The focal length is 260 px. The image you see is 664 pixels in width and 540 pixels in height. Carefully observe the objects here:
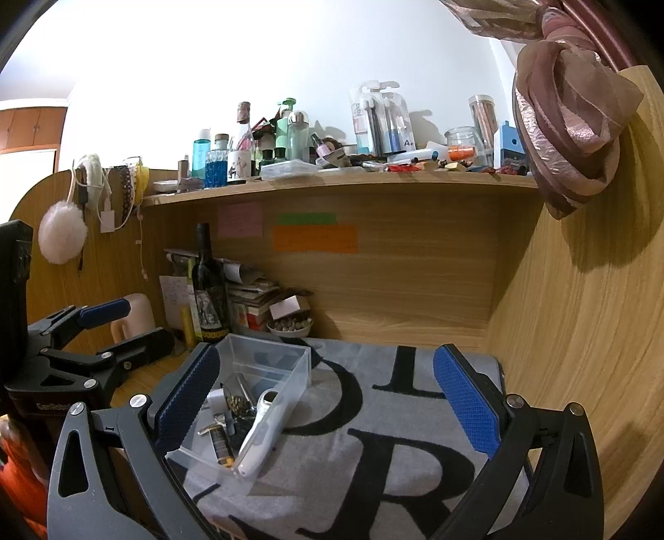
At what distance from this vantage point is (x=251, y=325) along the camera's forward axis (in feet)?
1.872

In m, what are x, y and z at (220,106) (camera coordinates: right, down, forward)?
(-0.309, -0.504, 0.596)

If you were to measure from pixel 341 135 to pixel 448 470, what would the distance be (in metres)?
0.652

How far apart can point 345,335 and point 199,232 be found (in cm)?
41.3

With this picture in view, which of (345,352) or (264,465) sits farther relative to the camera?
(345,352)

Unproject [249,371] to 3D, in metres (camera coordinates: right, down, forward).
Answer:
(-0.144, 0.180, 0.452)

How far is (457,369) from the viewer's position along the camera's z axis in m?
0.087

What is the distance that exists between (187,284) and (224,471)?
0.443 metres

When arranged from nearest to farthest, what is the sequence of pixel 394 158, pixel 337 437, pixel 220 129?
1. pixel 337 437
2. pixel 394 158
3. pixel 220 129

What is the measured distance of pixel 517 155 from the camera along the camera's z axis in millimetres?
280

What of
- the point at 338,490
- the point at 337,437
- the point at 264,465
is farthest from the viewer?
the point at 337,437

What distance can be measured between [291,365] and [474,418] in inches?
15.47

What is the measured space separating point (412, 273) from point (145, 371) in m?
0.632

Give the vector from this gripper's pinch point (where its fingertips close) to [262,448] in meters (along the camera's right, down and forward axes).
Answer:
(-0.081, 0.185, 0.140)

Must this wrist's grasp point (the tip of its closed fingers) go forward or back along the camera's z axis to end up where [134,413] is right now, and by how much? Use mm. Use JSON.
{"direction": "back", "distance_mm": 74}

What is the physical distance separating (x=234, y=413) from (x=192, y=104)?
877mm

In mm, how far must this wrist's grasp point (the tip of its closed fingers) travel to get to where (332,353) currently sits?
417

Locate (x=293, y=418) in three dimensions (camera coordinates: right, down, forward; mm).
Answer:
(-48, 217, 348)

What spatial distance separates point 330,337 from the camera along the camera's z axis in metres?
0.637

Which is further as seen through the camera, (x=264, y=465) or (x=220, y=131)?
(x=220, y=131)

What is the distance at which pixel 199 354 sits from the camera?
3.64 inches

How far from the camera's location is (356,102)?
44.0cm

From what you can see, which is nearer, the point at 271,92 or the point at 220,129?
the point at 271,92

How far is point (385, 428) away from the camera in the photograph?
0.319 meters

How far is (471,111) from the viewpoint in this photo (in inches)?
14.44

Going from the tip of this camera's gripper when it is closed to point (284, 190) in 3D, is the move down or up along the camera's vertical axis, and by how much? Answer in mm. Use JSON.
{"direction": "up", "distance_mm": 166}

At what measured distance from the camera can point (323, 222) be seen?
0.572 m
